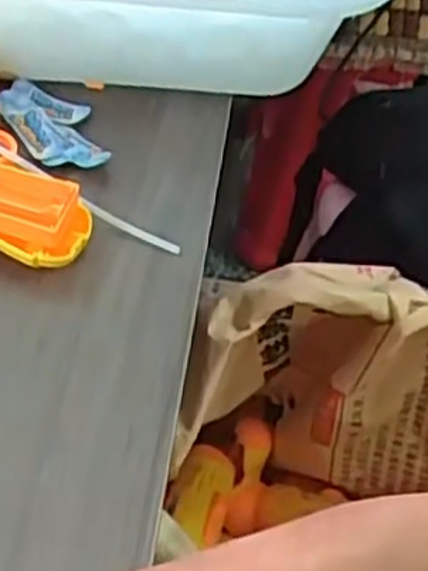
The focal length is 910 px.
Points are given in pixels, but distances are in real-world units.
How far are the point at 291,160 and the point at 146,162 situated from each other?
67.3cm

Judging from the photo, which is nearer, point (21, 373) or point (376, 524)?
point (376, 524)

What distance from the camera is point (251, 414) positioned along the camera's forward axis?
90.4 centimetres

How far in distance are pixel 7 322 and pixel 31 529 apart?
94mm

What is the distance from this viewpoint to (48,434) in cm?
38.5

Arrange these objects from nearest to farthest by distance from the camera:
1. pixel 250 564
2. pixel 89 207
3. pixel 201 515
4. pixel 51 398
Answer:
1. pixel 250 564
2. pixel 51 398
3. pixel 89 207
4. pixel 201 515

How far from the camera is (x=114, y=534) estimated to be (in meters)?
0.367

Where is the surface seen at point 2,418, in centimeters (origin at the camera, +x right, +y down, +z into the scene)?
(-9.0, 5.7, 38.5)

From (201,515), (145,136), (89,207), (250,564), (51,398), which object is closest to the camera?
(250,564)

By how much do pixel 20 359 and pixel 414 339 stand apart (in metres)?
0.379

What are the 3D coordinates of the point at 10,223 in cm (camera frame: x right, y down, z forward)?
(-9.5, -2.9, 41.6)

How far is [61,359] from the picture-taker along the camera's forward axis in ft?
1.321

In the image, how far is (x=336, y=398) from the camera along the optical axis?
739 mm

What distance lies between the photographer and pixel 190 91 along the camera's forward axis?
515mm

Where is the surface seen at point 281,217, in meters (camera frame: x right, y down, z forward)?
(0.088, -0.090, 1.201)

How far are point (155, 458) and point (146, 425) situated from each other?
15 millimetres

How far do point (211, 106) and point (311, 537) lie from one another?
26.9 cm

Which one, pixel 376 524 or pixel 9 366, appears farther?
pixel 9 366

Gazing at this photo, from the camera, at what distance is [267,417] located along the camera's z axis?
91.0 cm

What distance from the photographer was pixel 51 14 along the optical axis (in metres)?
0.448

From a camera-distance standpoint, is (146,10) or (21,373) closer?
(21,373)

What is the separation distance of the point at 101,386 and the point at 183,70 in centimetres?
19.1

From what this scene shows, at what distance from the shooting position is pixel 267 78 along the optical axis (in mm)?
499
